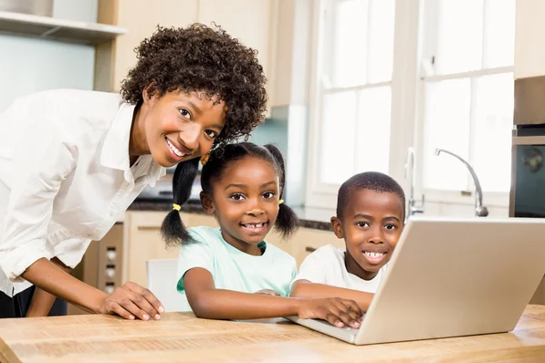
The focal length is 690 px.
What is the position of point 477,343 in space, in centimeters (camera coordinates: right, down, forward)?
(29, 23, 97)

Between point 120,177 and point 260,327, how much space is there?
618 mm

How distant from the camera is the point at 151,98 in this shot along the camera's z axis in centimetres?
144

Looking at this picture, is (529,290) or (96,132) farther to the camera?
(96,132)

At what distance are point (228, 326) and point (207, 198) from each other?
52 centimetres

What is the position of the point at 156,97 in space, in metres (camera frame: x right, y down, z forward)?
(-0.24, -0.17, 1.42)

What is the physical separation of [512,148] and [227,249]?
1113 millimetres

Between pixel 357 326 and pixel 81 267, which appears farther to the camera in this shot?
pixel 81 267

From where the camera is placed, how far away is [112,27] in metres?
3.43

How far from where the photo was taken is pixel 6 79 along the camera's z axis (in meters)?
3.62

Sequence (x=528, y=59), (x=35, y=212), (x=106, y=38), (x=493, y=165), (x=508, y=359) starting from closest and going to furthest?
1. (x=508, y=359)
2. (x=35, y=212)
3. (x=528, y=59)
4. (x=493, y=165)
5. (x=106, y=38)

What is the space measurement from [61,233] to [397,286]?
964mm

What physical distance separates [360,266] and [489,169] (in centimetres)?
149

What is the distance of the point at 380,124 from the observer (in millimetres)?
3412

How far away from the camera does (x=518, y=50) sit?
217 centimetres

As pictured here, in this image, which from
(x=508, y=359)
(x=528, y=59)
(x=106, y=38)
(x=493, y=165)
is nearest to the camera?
(x=508, y=359)

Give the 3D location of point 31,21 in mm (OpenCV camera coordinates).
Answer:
(-1145, -761, 3282)

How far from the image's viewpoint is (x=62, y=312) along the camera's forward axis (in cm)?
182

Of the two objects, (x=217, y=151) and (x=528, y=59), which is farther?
(x=528, y=59)

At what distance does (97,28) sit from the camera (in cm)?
338

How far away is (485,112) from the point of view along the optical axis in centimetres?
284

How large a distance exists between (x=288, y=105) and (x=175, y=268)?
2.35m

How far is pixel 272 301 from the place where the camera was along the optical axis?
1074 mm
